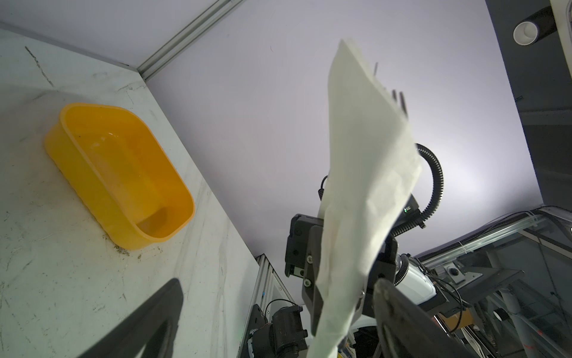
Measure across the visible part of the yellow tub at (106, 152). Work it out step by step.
Real size ≈ 16.6 cm
Opposite edges: (81, 198), (158, 142)
Size in the image = sqrt((158 - 81)^2 + (198 - 142)^2) = 95 px
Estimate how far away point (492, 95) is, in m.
0.606
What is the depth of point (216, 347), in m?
0.408
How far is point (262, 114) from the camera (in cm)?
67.5
